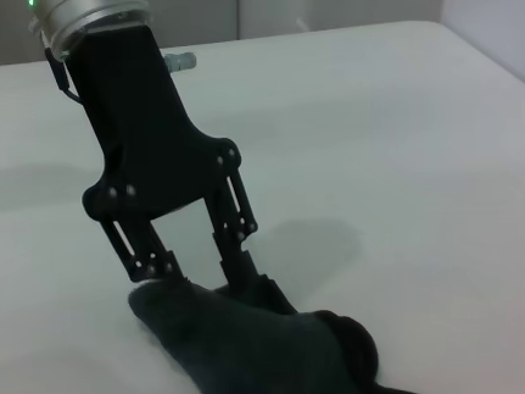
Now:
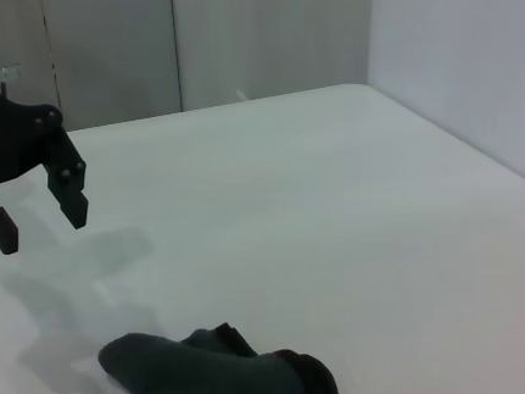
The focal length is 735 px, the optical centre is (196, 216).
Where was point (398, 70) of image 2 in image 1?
[476, 8]
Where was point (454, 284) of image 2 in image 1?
[516, 251]
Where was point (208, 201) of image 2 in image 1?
[257, 142]
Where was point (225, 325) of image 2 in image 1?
[264, 276]
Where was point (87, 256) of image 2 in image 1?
hidden
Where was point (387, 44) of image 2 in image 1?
out of view
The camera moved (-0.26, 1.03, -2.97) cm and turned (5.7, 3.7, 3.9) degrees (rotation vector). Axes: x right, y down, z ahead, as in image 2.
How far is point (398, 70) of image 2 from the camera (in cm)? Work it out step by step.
Match in image 1: (476, 8)
Lens distortion: small
Corrected for the turn = (476, 8) rotated by (-5.7, -3.7, -3.9) degrees = (405, 73)
Disparity in x = 405 - 398 = 7 px, too small to triangulate
Depth ≈ 80.9 cm
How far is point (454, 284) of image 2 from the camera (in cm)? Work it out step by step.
Match in image 1: (516, 251)
Lens distortion: small
Corrected for the turn = (516, 251) rotated by (-5.7, -3.7, -3.9) degrees = (467, 303)
Disparity in y = 303 - 284 = 19 px
Pixels from centre = 303 - 216 = 87 px
Depth = (focal length · move down - pixels from centre · move ahead) / disparity = (735 · 1.03 - 87 · (-2.97)) / 19 = (757.05 - (-258.39)) / 19 = 1015.44 / 19 = 53.4 cm
